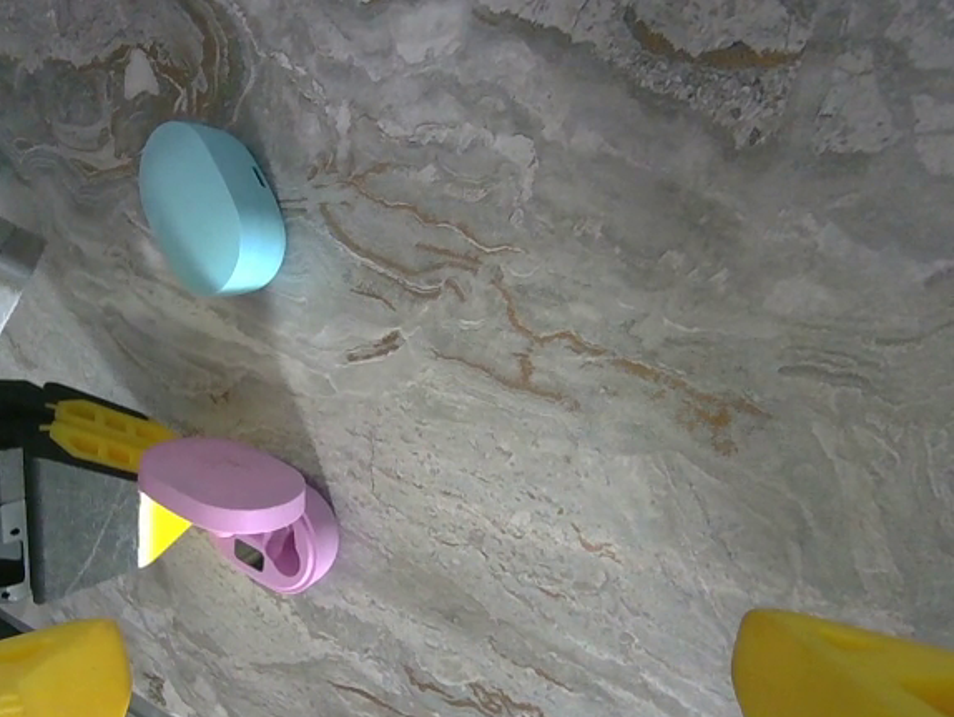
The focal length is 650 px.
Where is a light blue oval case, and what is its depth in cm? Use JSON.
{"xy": [210, 203], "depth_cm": 20.3}
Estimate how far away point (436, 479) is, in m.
0.205
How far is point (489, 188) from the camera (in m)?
0.178
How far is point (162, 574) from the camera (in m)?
0.303
